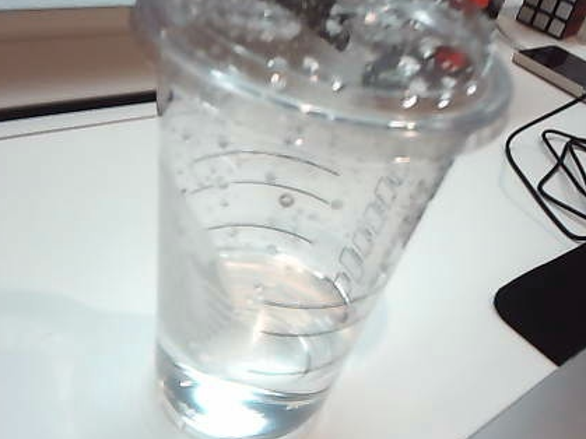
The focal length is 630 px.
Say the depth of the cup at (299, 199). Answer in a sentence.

The distance from the camera to the cup at (299, 199) is 14.8 centimetres.

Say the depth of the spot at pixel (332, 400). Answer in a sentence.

The distance from the camera to the spot at pixel (332, 400) is 25.1 centimetres.

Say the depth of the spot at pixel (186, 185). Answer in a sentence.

The distance from the camera to the spot at pixel (186, 185) is 15.7 centimetres.

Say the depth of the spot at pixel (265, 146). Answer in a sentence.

The distance from the camera to the spot at pixel (265, 146) is 13.8 centimetres.

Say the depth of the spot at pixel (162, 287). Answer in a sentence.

The distance from the camera to the spot at pixel (162, 287) is 19.3 centimetres.

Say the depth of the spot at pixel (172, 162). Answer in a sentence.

The distance from the camera to the spot at pixel (172, 162) is 15.7 centimetres.

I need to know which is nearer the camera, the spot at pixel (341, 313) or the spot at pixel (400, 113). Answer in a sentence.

Of the spot at pixel (341, 313) and the spot at pixel (400, 113), the camera is closer to the spot at pixel (400, 113).

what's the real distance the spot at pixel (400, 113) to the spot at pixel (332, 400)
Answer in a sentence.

The spot at pixel (400, 113) and the spot at pixel (332, 400) are 14.9 centimetres apart.

